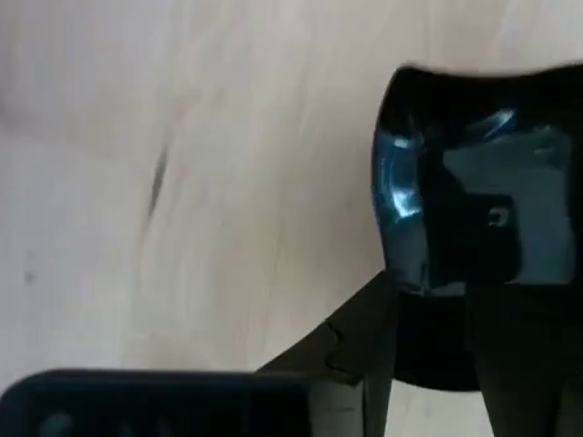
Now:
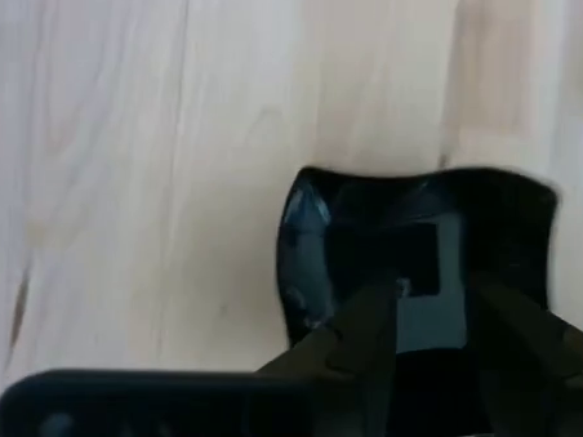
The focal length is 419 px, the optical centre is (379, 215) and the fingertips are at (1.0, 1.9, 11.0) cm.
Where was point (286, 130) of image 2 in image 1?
[431, 20]
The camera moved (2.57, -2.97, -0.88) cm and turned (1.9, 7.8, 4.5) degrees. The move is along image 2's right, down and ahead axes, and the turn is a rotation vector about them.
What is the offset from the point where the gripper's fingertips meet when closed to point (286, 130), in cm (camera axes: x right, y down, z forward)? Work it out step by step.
Match in image 1: (431, 20)
Lens distortion: small
Corrected for the turn = (431, 20) rotated by (-1.9, -7.8, -4.5) degrees = (359, 36)
Disparity in y = 36 − 130 = -94 px
Pixels from centre = 36 − 215 = -179 px
Depth = (focal length × move down − pixels from centre × move ahead) / disparity = (419 × (-2.97) − (-179) × (-0.88)) / (-94) = (-1244.43 − 157.52) / (-94) = -1401.95 / (-94) = 14.9 cm
Right of the camera = (x − centre x) × depth / focal length = (286 − 379) × 14.9 / 419 = -3.3 cm
Down from the camera = (y − centre y) × depth / focal length = (130 − 215) × 14.9 / 419 = -3.0 cm
Offset = (right, down, depth) − fingertips = (-3.3, -3.0, 14.9) − (1.0, 1.9, 11.0) = (-4.3, -4.9, 3.9) cm
Between the fingers? no
